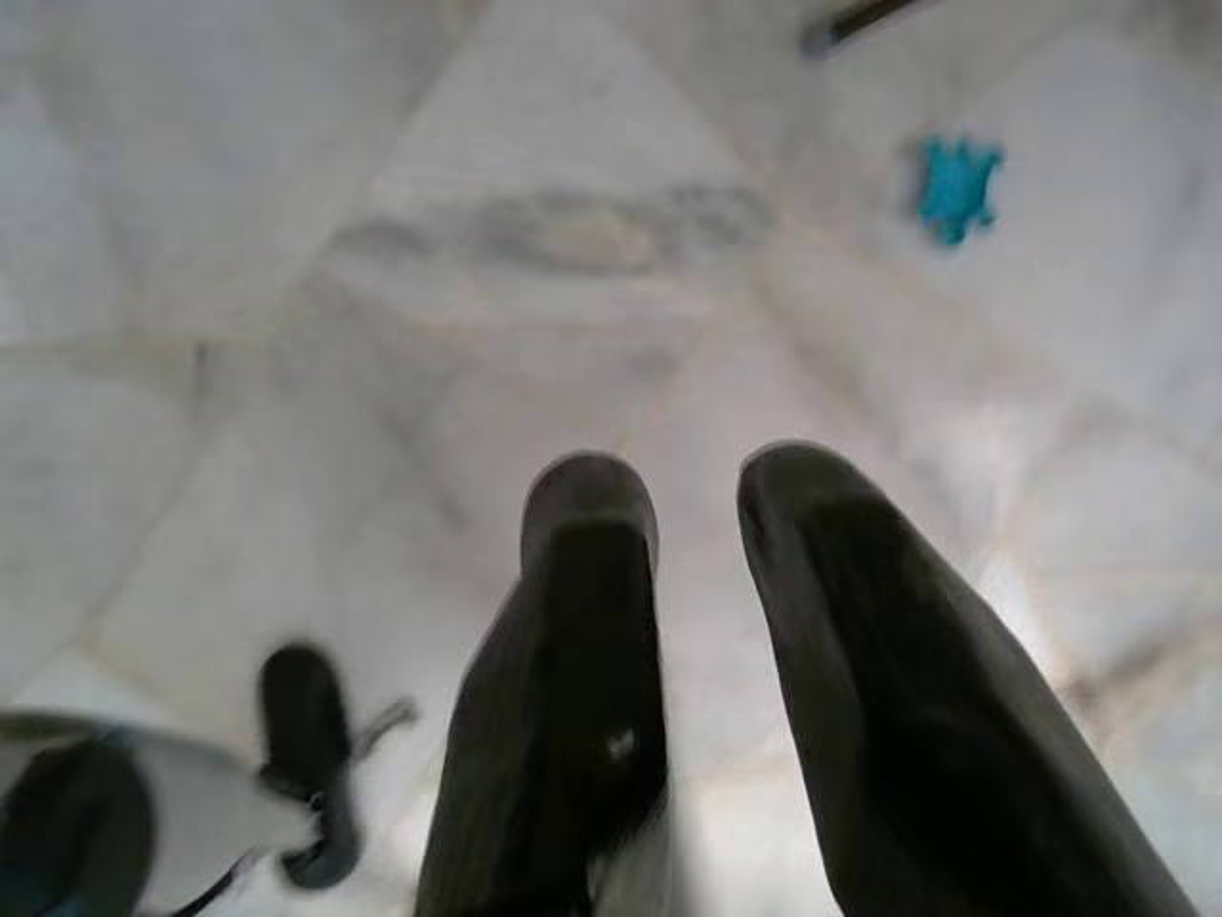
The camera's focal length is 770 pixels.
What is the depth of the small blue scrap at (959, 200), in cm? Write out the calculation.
Actual size ≈ 9.2 cm
Endpoints: (957, 246), (964, 139)
Apparent size = √((964 - 957)² + (246 - 139)²) = 107 px
Distance from the camera = focal length × actual size / apparent size = 770 × 9.2 / 107 = 66.2 cm
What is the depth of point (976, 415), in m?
0.65
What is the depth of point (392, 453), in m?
0.65
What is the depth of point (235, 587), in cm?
65.0
